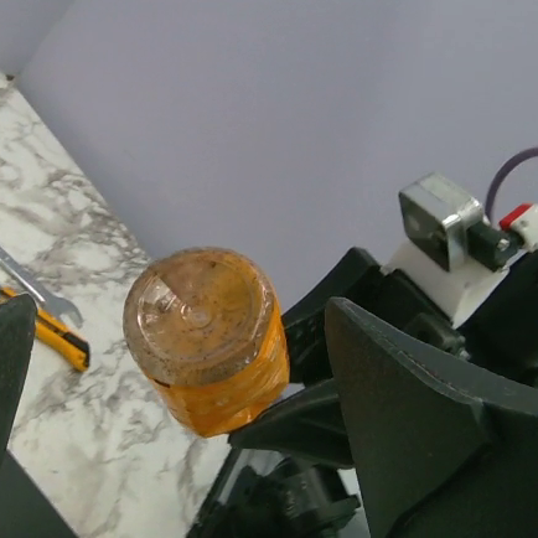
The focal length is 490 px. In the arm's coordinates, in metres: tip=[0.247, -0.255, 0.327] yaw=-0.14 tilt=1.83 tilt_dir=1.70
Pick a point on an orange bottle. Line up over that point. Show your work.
Orange bottle: pixel (201, 315)
Where the gripper would land: left of the image
Error right in the image ≈ 0.024 m
Error up in the image ≈ 0.032 m
Image right, in the arm's axes = (cos(yaw), sin(yaw)) = (cos(-0.14), sin(-0.14)) = (0.990, -0.140)
Image up, in the arm's axes = (-sin(yaw), cos(yaw)) = (0.140, 0.990)
Move = error right * image right + error up * image up = 0.024 * (0.990, -0.140) + 0.032 * (0.140, 0.990) = (0.028, 0.028) m
Goal = tip + move = (0.247, -0.255) + (0.028, 0.028) = (0.275, -0.227) m
Distance to move = sqrt(0.028^2 + 0.028^2) = 0.040 m
Lined up before the move (within 0.02 m)? 0.040 >= 0.02, so no
